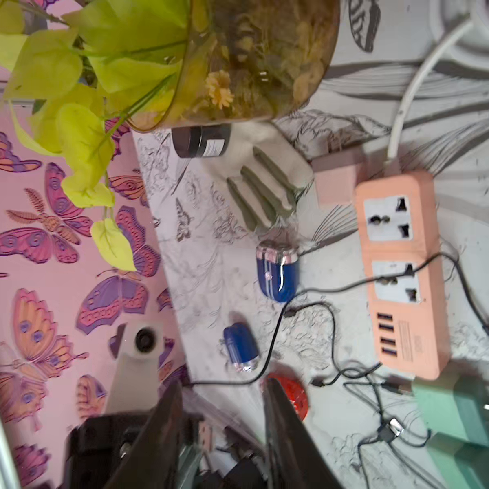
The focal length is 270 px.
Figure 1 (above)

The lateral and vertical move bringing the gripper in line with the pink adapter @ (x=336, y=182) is 10 cm right and 2 cm up.
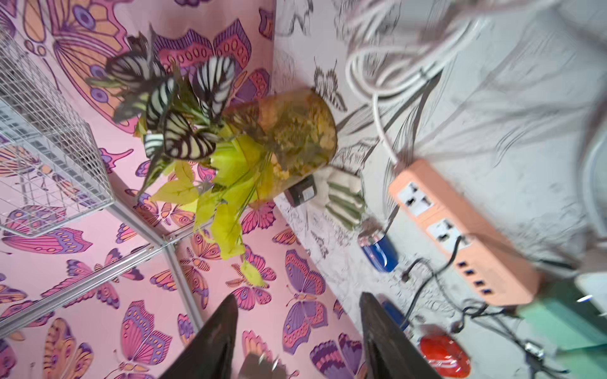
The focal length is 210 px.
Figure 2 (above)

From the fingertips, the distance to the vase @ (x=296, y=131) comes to 27 cm.
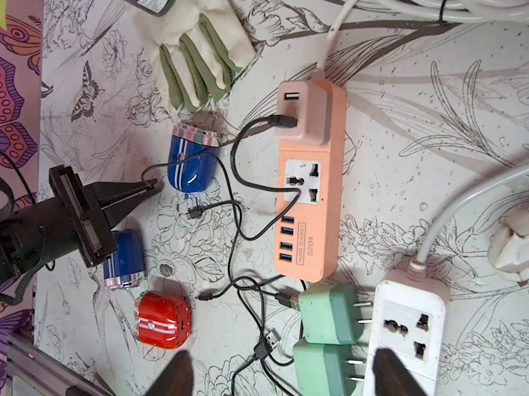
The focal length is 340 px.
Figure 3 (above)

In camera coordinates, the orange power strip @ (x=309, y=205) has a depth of 28 cm.
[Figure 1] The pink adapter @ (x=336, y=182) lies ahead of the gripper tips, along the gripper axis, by 19 cm.
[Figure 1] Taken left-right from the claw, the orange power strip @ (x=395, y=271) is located 14 cm right.
